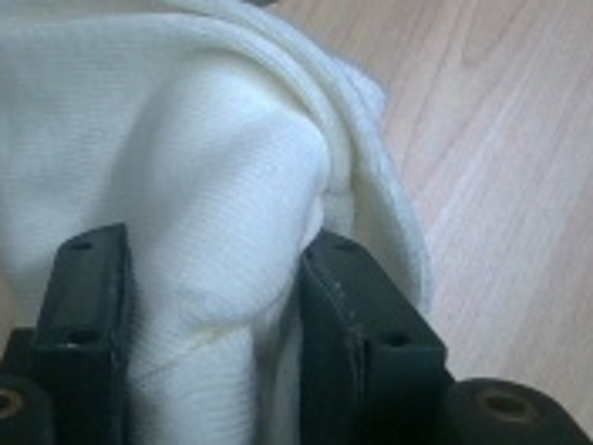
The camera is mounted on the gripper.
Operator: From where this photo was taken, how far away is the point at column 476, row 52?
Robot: Around 9.4 inches
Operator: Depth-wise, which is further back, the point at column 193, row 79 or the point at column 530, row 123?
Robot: The point at column 530, row 123
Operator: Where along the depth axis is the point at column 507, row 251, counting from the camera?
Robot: Around 9.0 inches
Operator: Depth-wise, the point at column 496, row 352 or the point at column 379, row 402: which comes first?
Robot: The point at column 379, row 402
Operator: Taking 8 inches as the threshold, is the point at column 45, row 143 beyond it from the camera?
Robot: No
